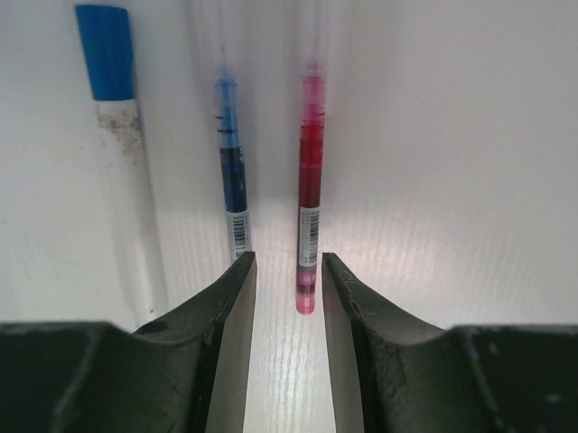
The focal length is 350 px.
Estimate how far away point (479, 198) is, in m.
0.157
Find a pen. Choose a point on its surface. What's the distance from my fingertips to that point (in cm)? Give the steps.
Where the fingertips would meet: at (286, 261), depth ≈ 14.9 cm
Pen: at (103, 24), depth ≈ 11.9 cm
Forward = object depth - fingertip depth = 11.9 - 14.9 = -3.0 cm
Right of the fingertips ≈ -6.2 cm
Down from the fingertips ≈ -8.5 cm
Distance = sqrt(forward^2 + right^2 + down^2) = sqrt((-3.0)^2 + (-6.2)^2 + (-8.5)^2) = 10.9 cm
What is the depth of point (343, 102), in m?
0.140
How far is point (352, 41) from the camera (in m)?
0.130
